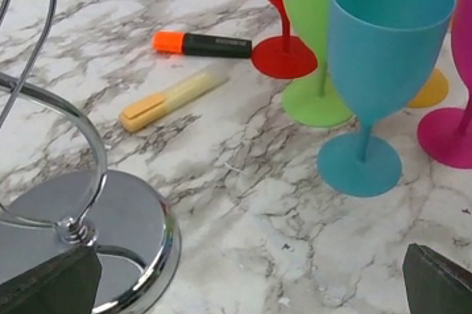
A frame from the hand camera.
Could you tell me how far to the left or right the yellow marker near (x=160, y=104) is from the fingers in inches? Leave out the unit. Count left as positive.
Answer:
+4.0
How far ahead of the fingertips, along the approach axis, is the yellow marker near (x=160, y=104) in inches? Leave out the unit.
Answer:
11.7
